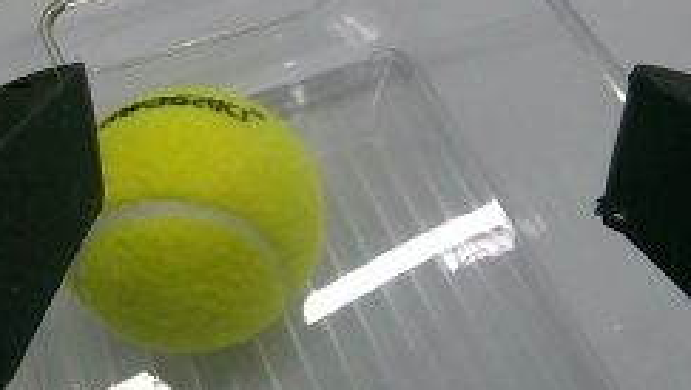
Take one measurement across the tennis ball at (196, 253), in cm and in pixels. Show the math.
Real size: about 6.0 cm
Edge pixels: (177, 350), (229, 93)
Size in the image = sqrt((229 - 177)^2 + (350 - 93)^2) = 262 px
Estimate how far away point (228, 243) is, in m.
0.131
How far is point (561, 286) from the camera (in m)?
0.191
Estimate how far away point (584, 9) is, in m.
0.250
